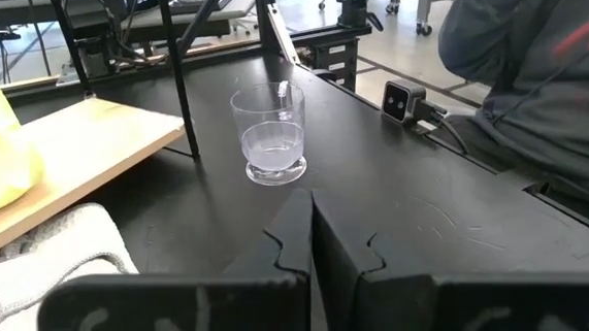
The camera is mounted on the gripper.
Q1. How wide must the gripper open to fit around the cup @ (279, 130)? (in millimetres) No need to be exact.
A1. 65

Q2. Is the white cloth @ (72, 247) nearer the camera than the cup @ (279, 130), or is it the reverse?
A2. white cloth

Q3. Quick question, how long is the cup @ (279, 130)? (in millimetres) No need to be exact.
A3. 109

